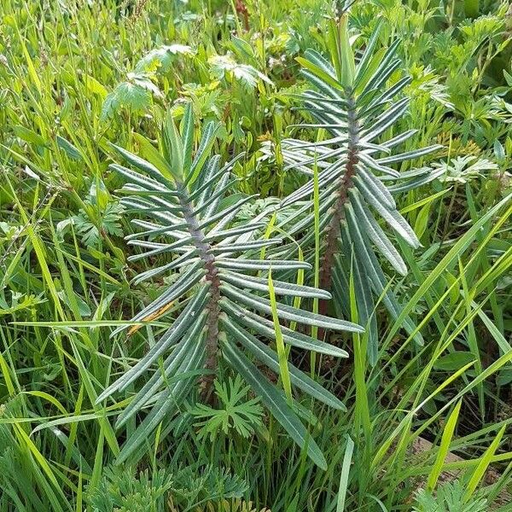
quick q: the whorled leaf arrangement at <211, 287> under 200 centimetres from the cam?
yes
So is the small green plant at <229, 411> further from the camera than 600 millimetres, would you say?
yes
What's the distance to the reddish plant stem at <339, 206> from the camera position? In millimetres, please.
977 millimetres.
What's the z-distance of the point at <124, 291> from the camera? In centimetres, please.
It's roughly 110.0 centimetres from the lens.
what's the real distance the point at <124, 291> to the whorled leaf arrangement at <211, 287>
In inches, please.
~9.0 inches
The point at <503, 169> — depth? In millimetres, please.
Close to 1126 millimetres.
